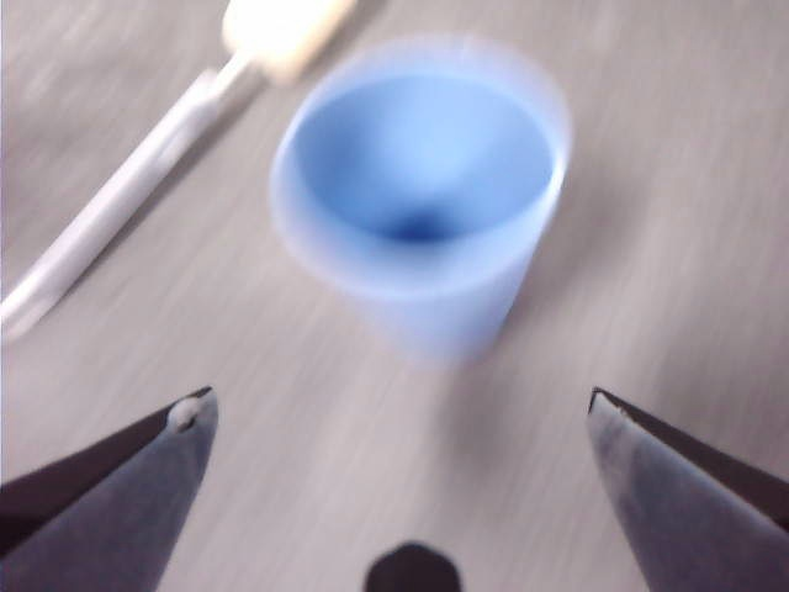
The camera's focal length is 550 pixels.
Query: the 3d offset from hand to the cup in hand frame
Result: right 7 mm, up 42 mm and forward 100 mm
Query: the 3d offset from hand to the handle in hand frame
Result: left 151 mm, up 11 mm and forward 173 mm
